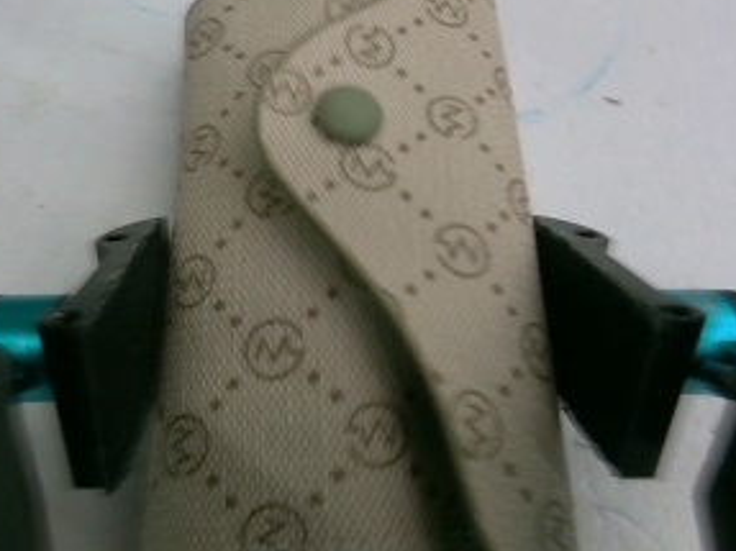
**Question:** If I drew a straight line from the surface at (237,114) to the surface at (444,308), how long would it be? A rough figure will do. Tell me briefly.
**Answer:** Estimated: 4 centimetres.

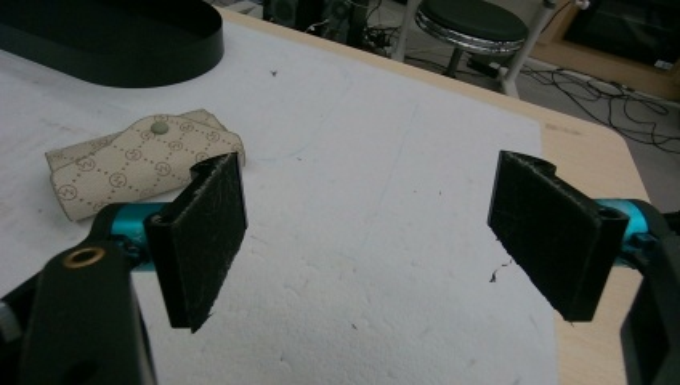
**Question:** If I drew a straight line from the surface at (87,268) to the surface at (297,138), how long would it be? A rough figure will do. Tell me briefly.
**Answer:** Estimated: 24 centimetres.

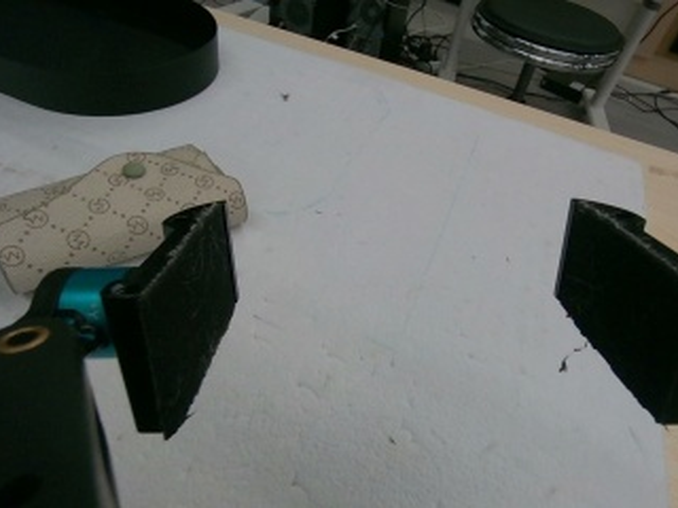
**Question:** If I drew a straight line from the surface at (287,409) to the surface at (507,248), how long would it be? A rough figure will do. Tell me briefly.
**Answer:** Estimated: 16 centimetres.

